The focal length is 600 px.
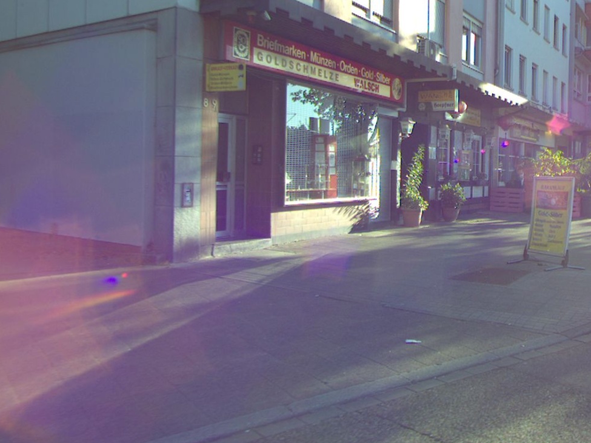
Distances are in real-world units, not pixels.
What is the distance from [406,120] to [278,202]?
15.9 feet

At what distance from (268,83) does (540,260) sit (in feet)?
18.2

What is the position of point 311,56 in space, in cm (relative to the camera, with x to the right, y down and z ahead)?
(29, -297, 1121)

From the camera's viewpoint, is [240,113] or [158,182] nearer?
[158,182]

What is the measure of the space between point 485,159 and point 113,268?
14382 millimetres

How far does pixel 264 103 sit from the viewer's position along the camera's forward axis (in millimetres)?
10869

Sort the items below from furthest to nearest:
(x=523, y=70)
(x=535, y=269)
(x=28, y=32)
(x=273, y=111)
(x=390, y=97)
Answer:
1. (x=523, y=70)
2. (x=390, y=97)
3. (x=28, y=32)
4. (x=273, y=111)
5. (x=535, y=269)

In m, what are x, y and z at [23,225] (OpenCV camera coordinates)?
(-4.67, 0.03, 11.54)

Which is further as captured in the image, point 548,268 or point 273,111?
point 273,111

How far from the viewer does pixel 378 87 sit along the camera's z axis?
13.3 metres

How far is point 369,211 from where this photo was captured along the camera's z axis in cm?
1367

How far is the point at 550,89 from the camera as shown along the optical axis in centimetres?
2677

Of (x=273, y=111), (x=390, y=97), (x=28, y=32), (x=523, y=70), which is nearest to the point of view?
(x=273, y=111)

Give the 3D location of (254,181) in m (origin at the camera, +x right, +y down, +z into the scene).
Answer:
(-0.70, -0.71, 11.16)

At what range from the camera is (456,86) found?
15802 millimetres

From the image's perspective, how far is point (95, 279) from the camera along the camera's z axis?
8.01 m

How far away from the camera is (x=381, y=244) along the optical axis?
11146 mm

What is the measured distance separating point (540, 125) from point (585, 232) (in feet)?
36.8

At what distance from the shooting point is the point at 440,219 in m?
15.9

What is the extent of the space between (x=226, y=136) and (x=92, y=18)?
2794 mm

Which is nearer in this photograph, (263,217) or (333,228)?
(263,217)

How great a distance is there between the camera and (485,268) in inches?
347

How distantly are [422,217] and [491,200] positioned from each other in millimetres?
5591
